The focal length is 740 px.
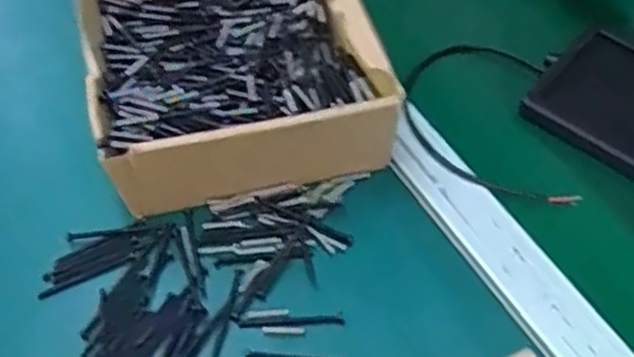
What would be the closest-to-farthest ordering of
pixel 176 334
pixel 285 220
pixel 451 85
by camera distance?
pixel 176 334 < pixel 285 220 < pixel 451 85

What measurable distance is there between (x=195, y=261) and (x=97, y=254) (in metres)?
0.062

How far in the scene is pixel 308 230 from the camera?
46.3cm

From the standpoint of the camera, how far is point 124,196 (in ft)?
1.462

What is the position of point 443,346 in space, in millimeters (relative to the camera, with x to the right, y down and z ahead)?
(72, 97, 427)

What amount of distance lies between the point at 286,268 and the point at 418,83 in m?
0.209

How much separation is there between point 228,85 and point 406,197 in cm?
14.1

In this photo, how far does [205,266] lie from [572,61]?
1.031ft

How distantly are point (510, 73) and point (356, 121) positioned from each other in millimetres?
193

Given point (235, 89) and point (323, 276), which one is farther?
point (235, 89)

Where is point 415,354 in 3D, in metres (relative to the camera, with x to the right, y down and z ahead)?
(0.056, 0.101, 0.422)

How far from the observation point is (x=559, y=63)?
0.558 meters

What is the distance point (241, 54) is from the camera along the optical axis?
0.533 m

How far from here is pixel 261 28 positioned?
0.543 meters

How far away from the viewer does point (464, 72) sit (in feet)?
1.926

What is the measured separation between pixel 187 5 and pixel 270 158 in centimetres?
17.5

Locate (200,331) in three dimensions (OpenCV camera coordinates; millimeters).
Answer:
(-68, 89, 424)

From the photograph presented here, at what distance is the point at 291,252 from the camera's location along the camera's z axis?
0.459 m

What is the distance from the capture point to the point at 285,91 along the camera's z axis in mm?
501

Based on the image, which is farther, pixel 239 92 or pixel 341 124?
pixel 239 92

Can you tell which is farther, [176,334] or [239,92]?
[239,92]

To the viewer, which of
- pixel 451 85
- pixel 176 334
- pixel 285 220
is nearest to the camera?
pixel 176 334

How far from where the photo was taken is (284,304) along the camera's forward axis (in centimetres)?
43.9
